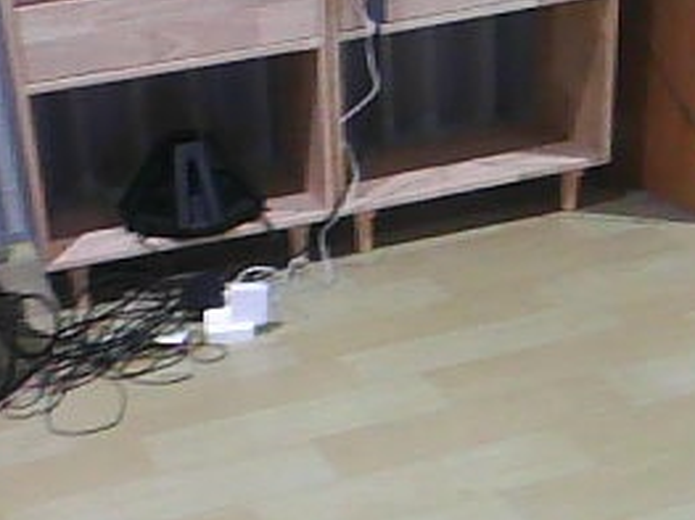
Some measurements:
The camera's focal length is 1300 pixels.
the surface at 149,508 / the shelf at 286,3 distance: 1.00 metres
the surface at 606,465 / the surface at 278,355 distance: 0.62 metres
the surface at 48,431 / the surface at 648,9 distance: 1.50 metres
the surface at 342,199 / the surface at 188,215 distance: 0.32 metres
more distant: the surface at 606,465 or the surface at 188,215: the surface at 188,215
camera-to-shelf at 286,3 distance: 2.40 metres
